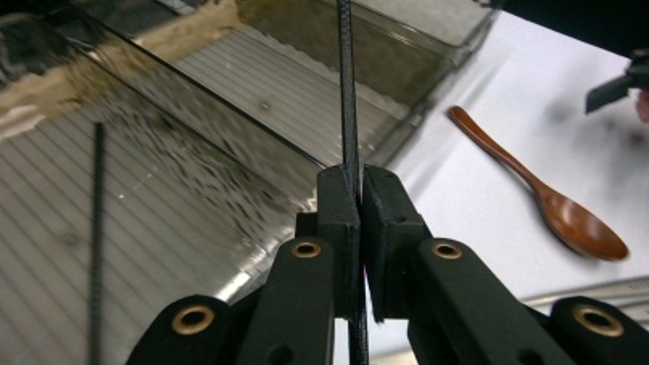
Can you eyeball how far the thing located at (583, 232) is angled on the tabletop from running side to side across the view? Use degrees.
65
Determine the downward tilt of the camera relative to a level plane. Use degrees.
52
